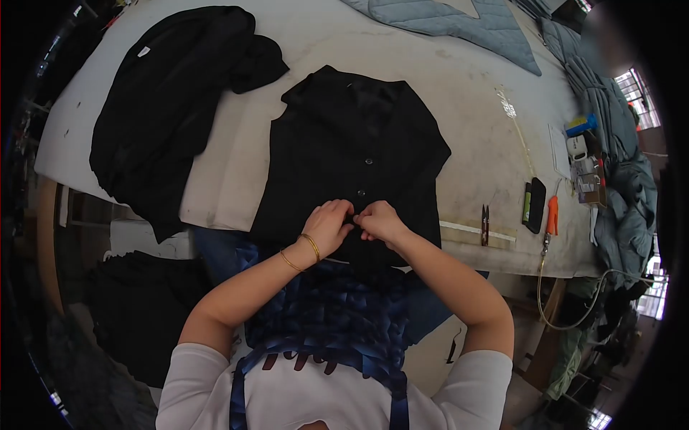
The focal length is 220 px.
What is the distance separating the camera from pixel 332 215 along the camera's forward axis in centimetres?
38.3

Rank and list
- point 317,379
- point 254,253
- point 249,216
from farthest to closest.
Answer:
point 254,253, point 249,216, point 317,379

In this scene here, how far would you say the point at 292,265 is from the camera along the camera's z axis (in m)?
0.344

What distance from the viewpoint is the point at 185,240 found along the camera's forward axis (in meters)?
0.498

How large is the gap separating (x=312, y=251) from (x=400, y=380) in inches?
9.32

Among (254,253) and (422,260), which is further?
(254,253)

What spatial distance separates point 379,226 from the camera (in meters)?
0.352

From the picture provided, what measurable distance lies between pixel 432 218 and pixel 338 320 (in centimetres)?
28.0

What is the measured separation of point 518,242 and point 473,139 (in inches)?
12.23

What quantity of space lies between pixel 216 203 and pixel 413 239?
39.2cm

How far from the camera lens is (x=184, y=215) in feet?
1.348

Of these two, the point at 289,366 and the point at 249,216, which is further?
the point at 249,216

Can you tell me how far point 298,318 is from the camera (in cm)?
40.0

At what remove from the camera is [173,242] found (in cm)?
48.9

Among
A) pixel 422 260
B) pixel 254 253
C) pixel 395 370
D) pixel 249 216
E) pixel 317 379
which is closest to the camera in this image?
pixel 317 379

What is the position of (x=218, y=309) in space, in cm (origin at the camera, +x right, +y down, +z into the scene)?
(-18.1, 13.6, 27.6)

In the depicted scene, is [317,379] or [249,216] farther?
[249,216]

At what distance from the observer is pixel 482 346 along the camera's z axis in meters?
0.208

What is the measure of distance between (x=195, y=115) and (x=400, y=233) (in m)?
0.532

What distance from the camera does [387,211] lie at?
0.368 metres

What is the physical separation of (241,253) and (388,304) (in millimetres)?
360

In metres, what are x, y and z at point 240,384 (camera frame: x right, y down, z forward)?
(-0.109, 0.184, 0.175)

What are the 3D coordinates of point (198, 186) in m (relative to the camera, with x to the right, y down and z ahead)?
(-0.311, -0.074, 0.414)
